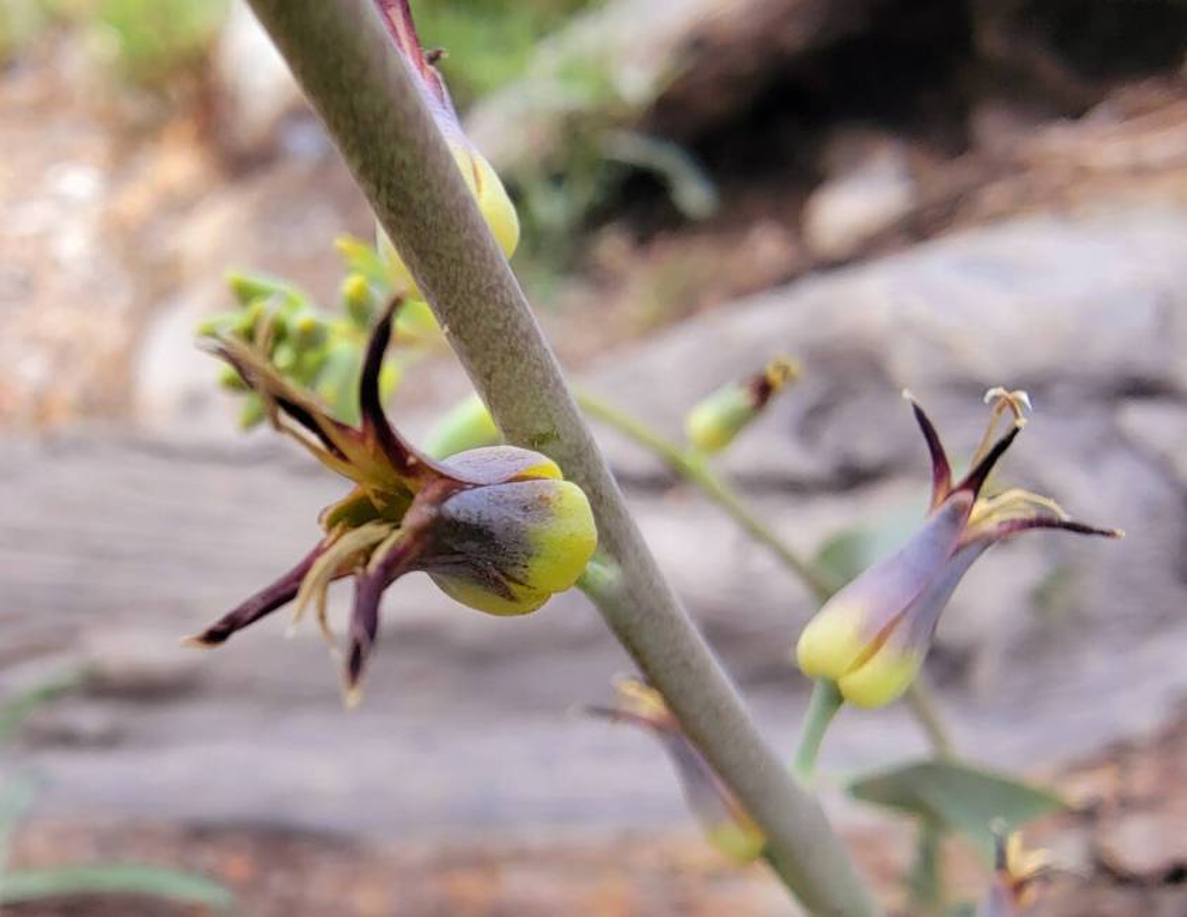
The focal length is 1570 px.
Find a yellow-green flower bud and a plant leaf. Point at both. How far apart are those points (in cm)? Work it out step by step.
Yellow-green flower bud: pixel (689, 772), depth ≈ 9.8 cm
Plant leaf: pixel (958, 798), depth ≈ 11.4 cm
Offset across the image ≈ 2.1 cm
Depth offset = 11.4 - 9.8 = 1.6 cm
Straight-line distance = √(offset across the image² + depth offset²) = √(2.1² + 1.6²) = 2.6 cm
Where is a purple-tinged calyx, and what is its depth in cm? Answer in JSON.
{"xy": [926, 566], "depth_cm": 9.1}
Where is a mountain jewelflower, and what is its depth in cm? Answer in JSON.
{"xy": [412, 511], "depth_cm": 7.4}
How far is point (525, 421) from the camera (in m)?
0.08
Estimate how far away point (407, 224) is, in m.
0.07
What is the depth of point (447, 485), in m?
0.07
